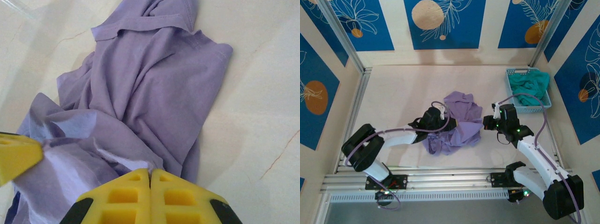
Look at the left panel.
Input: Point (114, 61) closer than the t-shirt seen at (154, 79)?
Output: no
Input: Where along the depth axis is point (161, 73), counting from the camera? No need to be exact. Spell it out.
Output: twenty-one centimetres
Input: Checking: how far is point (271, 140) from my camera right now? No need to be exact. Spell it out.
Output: eighteen centimetres
